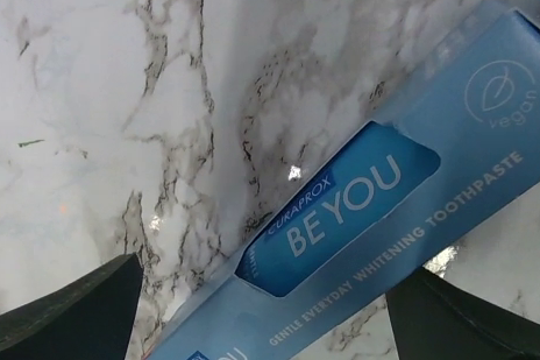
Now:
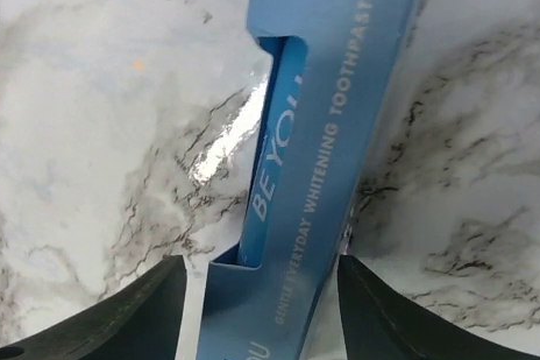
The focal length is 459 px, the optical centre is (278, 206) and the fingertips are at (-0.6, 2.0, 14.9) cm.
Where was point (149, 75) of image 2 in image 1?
[72, 211]
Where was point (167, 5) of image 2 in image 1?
[57, 158]
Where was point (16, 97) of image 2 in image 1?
[2, 269]
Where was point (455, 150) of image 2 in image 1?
[291, 163]
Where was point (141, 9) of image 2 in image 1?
[44, 169]
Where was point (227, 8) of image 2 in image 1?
[93, 141]
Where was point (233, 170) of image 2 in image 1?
[160, 253]
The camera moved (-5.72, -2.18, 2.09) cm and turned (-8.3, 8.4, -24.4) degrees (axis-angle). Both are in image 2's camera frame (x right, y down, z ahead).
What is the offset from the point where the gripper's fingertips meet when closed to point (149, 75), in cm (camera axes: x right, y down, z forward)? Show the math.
In image 1: (72, 211)
Lens distortion: small
Corrected for the turn = (72, 211) rotated by (8.3, -8.4, 24.4) degrees = (14, 33)
Disparity in x = 14 − 149 = -135 px
Pixels from centre = 14 − 278 = -264 px
Depth = (focal length × move right − pixels from centre × move ahead) / disparity = (459 × (-5.72) − (-264) × 2.09) / (-135) = (-2625.48 − (-551.76)) / (-135) = -2073.72 / (-135) = 15.4 cm
Right of the camera = (x − centre x) × depth / focal length = (149 − 278) × 15.4 / 459 = -4.3 cm
Down from the camera = (y − centre y) × depth / focal length = (75 − 206) × 15.4 / 459 = -4.4 cm
From the fingertips = (right, down, depth) − fingertips = (-4.3, -4.4, 15.4) − (-0.6, 2.0, 14.9) = (-3.7, -6.4, 0.5) cm
Would closing now pinch that exact spot? no
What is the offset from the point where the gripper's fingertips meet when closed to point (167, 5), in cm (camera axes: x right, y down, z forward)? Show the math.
In image 1: (57, 158)
Lens distortion: small
Corrected for the turn = (57, 158) rotated by (8.3, -8.4, 24.4) degrees = (18, -31)
Disparity in x = 18 − 167 = -149 px
Pixels from centre = 18 − 278 = -260 px
Depth = (focal length × move right − pixels from centre × move ahead) / disparity = (459 × (-5.72) − (-260) × 2.09) / (-149) = (-2625.48 − (-543.4)) / (-149) = -2082.08 / (-149) = 14.0 cm
Right of the camera = (x − centre x) × depth / focal length = (167 − 278) × 14.0 / 459 = -3.4 cm
Down from the camera = (y − centre y) × depth / focal length = (5 − 206) × 14.0 / 459 = -6.1 cm
From the fingertips = (right, down, depth) − fingertips = (-3.4, -6.1, 14.0) − (-0.6, 2.0, 14.9) = (-2.8, -8.1, -0.9) cm
Would closing now pinch that exact spot? no
